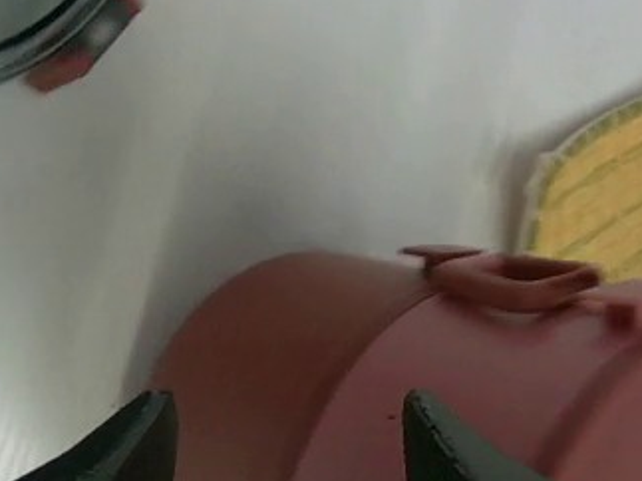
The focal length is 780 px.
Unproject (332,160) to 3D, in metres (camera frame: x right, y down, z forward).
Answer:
(0.005, -0.033, 0.325)

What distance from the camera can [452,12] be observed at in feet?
1.18

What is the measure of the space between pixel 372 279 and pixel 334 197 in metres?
0.09

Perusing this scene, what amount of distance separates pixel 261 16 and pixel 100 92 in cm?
7.1

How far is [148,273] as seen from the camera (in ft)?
0.90

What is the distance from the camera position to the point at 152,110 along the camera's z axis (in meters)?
0.27

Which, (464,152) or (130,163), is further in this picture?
(464,152)

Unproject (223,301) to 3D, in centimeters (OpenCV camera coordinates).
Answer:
(-3.5, 2.2, 27.8)

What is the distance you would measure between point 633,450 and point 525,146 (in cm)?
24.0

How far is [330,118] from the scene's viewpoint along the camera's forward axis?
322 millimetres

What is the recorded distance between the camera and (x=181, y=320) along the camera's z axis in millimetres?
287

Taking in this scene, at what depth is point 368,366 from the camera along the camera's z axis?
20.7cm

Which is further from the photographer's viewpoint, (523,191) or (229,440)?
(523,191)

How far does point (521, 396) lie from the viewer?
17.5cm

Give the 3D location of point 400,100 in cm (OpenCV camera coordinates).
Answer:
(3.4, -6.0, 34.6)

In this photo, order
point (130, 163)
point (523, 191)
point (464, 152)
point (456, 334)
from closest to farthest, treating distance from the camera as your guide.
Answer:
1. point (456, 334)
2. point (130, 163)
3. point (464, 152)
4. point (523, 191)

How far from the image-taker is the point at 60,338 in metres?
0.26

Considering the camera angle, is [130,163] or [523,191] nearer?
[130,163]

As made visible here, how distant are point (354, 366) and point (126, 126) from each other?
0.386ft

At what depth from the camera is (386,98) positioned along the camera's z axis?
0.34 metres

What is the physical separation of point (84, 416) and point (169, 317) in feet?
0.15

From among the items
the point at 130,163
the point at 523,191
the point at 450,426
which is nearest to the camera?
the point at 450,426

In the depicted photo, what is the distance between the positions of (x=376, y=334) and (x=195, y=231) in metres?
0.10
